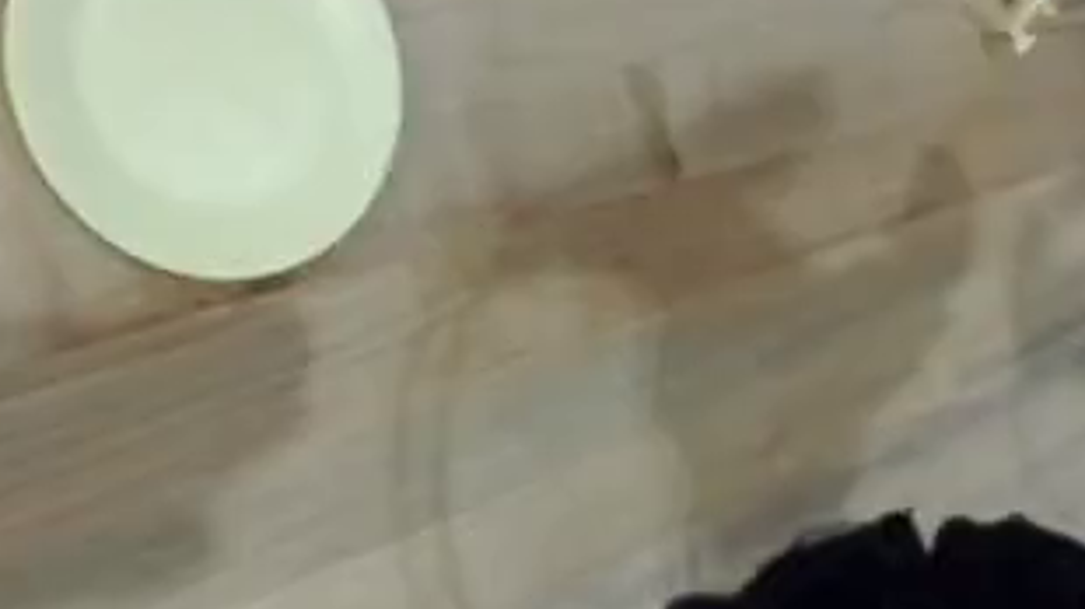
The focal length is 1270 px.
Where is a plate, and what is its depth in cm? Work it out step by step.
Location: (204, 64)
Endpoints: (5, 70), (397, 70)
Apparent span = 397 - 5 = 392 px
Actual span ≈ 11.2 cm
Distance = focal length * actual span / apparent span = 1270 * 11.2 / 392 = 36.3 cm
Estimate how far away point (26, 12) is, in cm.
33.3
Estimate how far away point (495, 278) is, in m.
0.441
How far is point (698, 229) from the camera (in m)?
0.499
